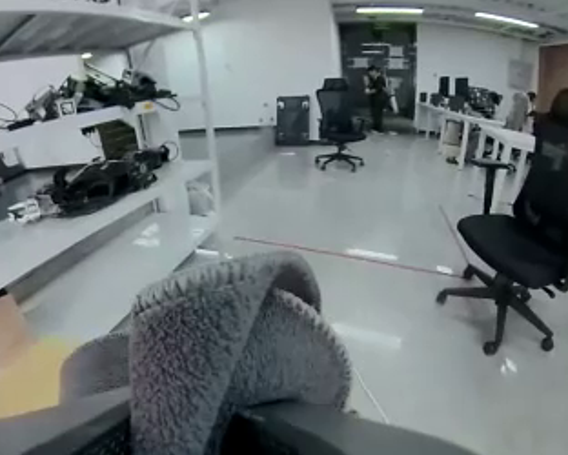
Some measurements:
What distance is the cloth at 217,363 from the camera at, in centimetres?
The depth is 6.2 centimetres.

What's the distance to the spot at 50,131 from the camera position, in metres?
About 0.656 metres.

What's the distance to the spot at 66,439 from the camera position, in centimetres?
It's 4.2 centimetres away.

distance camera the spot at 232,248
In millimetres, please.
Looks like 1942 millimetres.

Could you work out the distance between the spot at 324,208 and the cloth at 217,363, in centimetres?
Looks like 261.3 centimetres.

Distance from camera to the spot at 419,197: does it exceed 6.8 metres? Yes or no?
no

